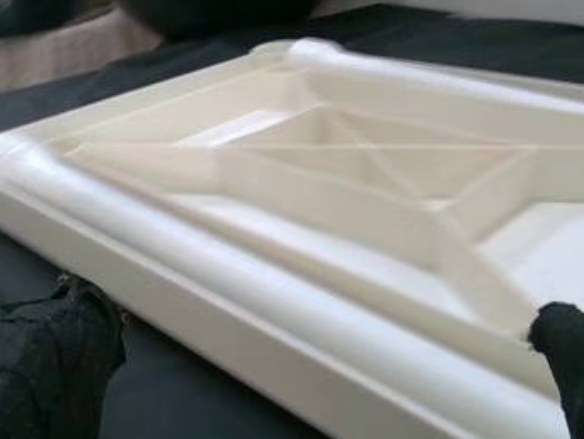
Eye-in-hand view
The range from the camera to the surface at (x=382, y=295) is 27.4 centimeters.
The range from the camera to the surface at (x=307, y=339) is 25.8 centimeters.
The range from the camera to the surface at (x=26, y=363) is 7.5 centimeters.
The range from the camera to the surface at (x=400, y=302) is 26.8 centimeters.
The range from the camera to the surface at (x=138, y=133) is 50.8 centimeters.
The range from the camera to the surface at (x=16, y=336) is 7.9 centimeters.
